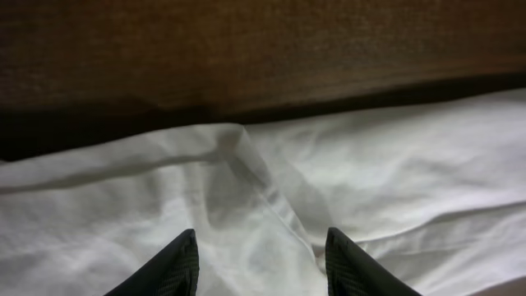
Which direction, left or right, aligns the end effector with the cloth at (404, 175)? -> Right.
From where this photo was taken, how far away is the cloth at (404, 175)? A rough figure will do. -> 14 cm.
